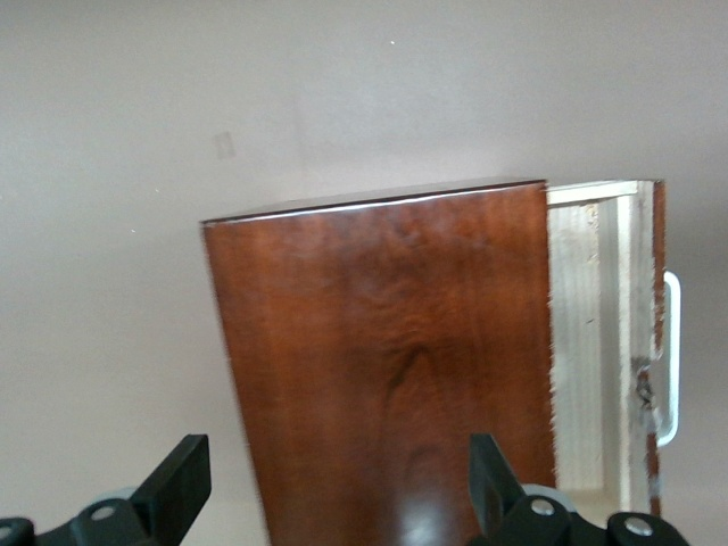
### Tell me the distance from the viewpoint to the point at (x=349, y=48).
It's 488 mm away.

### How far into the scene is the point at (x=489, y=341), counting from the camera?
Approximately 332 mm.

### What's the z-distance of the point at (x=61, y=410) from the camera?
Its depth is about 643 mm.

